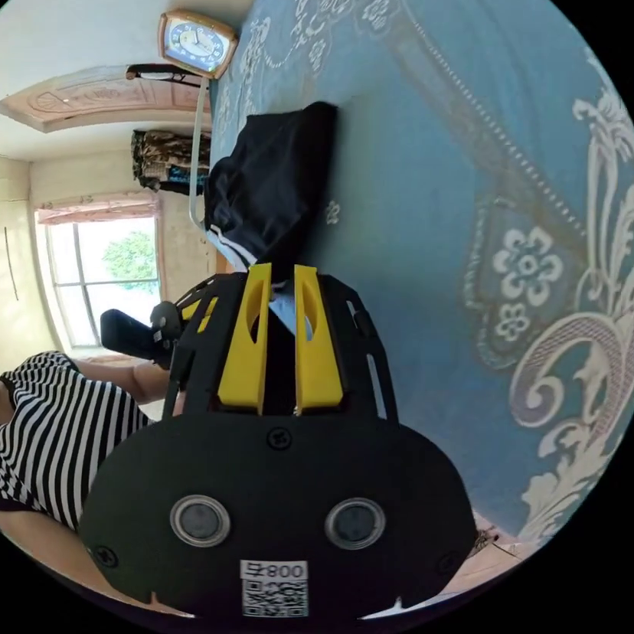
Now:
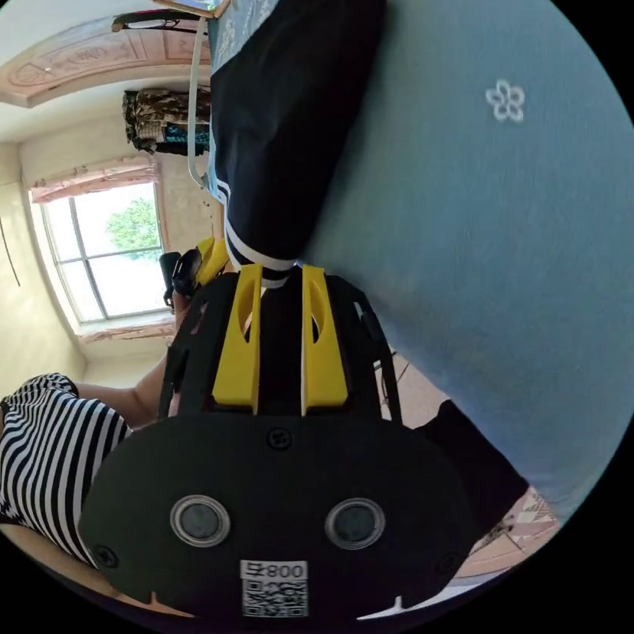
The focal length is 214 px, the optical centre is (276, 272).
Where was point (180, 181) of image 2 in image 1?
[180, 219]
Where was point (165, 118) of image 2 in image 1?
[169, 160]
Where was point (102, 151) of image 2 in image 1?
[108, 184]
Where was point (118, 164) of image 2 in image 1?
[123, 197]
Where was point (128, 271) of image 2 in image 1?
[121, 300]
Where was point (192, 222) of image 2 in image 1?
[189, 257]
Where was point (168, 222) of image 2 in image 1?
[166, 256]
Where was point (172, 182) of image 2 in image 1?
[172, 219]
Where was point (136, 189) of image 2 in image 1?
[138, 222]
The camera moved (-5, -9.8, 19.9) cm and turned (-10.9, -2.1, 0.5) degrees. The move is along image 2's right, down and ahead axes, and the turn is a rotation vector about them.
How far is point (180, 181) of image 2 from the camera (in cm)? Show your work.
Match in image 1: (180, 219)
Lens distortion: too large to triangulate
Depth ~ 283.8 cm
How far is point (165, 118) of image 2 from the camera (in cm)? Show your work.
Match in image 1: (169, 160)
Lens distortion: too large to triangulate
Depth ~ 160.7 cm
